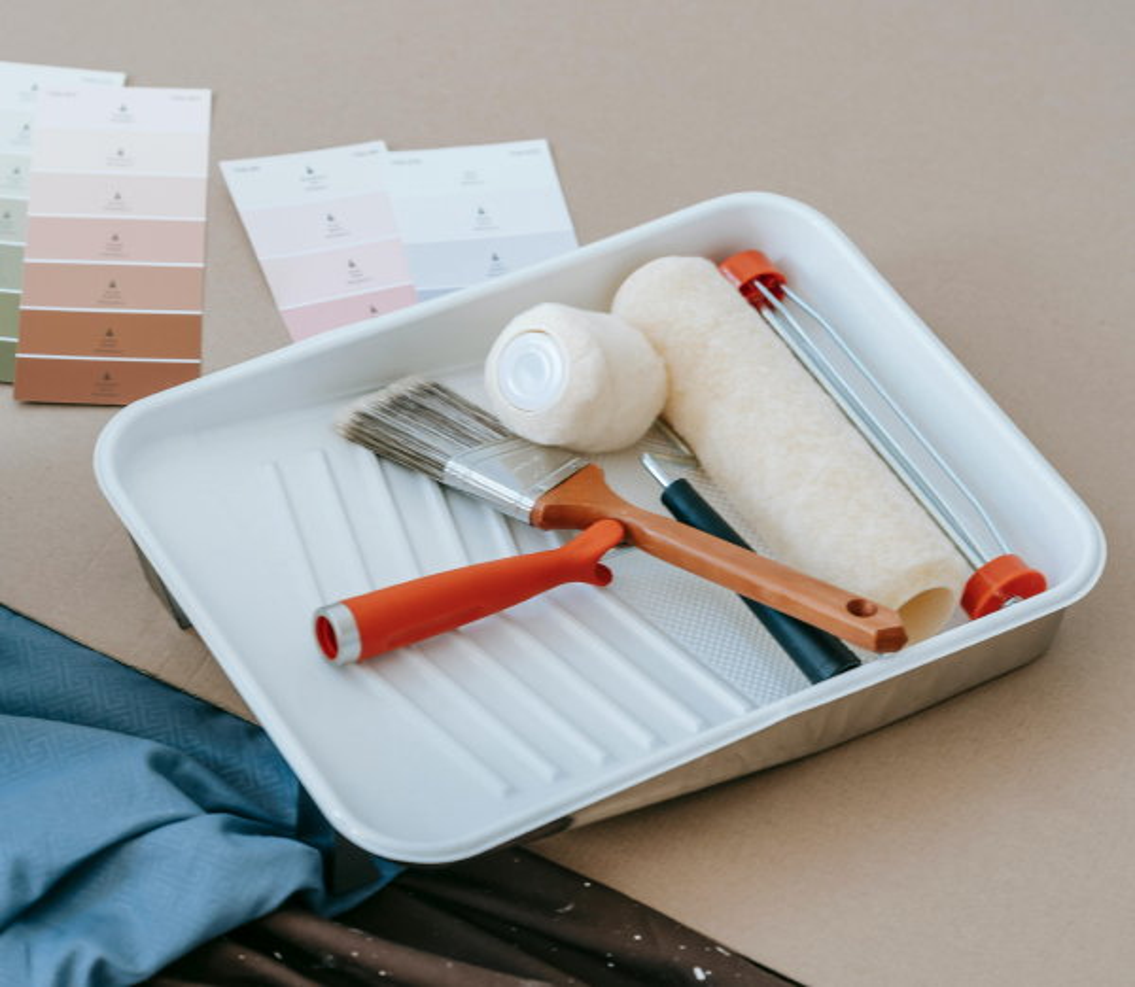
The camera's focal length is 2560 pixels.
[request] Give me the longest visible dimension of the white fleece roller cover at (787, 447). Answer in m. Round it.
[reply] 0.21 meters
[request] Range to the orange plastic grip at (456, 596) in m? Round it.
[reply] 1.10 meters
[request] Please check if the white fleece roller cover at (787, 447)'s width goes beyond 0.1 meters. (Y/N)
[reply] N
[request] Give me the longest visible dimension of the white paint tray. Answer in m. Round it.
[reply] 0.41 meters
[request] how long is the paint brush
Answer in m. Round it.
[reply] 0.27 meters
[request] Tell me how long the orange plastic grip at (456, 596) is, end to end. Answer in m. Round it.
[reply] 0.14 meters
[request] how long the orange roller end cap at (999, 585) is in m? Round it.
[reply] 0.04 meters
